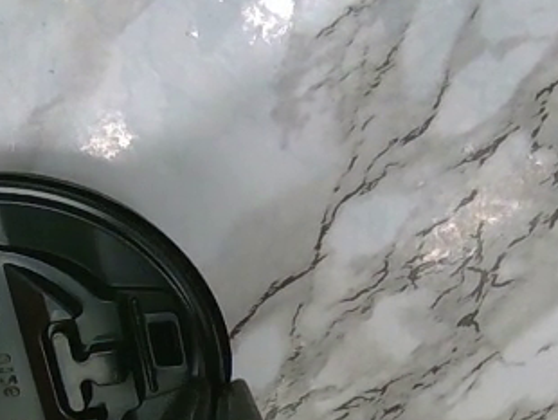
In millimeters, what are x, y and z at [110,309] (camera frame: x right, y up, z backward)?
(-36, -21, -149)

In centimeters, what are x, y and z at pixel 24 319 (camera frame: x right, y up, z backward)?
(-5.4, -2.3, -14.6)

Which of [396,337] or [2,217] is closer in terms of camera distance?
[2,217]

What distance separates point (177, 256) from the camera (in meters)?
0.152

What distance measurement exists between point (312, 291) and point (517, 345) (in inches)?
2.13

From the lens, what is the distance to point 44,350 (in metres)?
0.147

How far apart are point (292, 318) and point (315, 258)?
15 mm

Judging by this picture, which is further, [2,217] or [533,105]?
[533,105]

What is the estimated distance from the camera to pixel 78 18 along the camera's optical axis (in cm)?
15.2

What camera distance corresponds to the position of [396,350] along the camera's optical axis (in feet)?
0.564

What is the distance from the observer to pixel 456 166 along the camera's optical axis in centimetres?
16.6

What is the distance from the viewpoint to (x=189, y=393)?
12.7cm

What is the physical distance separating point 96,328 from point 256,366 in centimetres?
4.1

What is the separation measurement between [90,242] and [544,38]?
0.109m

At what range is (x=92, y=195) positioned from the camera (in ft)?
0.492

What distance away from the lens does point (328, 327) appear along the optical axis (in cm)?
16.9

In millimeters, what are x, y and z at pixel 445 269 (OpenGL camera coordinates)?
(40, -14, -170)

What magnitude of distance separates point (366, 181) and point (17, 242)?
0.078 m

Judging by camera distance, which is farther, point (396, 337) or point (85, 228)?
point (396, 337)

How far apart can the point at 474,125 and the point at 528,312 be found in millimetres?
48

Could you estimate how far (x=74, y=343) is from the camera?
14.8cm
